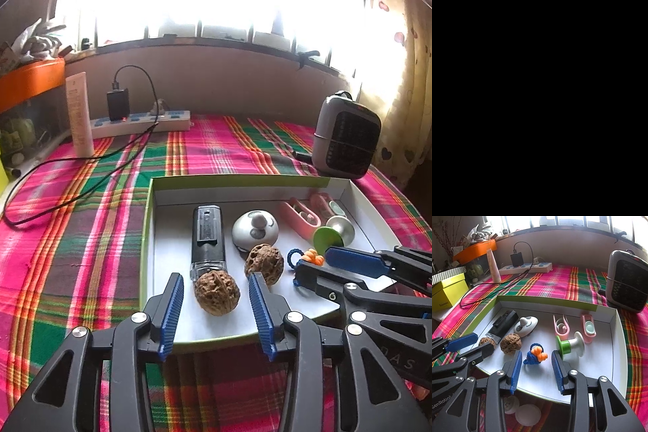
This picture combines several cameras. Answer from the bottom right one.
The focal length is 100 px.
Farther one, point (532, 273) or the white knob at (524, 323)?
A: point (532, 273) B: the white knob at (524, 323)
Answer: A
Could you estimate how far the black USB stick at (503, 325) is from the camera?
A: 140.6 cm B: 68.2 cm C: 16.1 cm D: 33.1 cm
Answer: C
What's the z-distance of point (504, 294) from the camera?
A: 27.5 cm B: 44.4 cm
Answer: A
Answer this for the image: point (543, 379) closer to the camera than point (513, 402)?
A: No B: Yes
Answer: A
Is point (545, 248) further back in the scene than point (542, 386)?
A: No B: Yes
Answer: B
